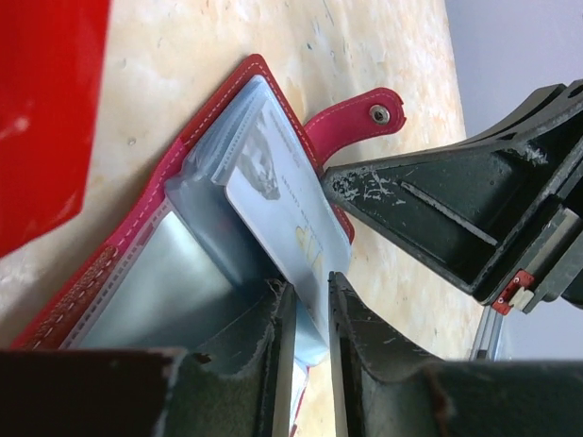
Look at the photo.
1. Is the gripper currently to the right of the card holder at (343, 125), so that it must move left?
No
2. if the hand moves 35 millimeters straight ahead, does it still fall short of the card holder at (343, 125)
Yes
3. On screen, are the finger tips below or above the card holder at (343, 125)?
Below
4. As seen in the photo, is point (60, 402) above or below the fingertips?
Below
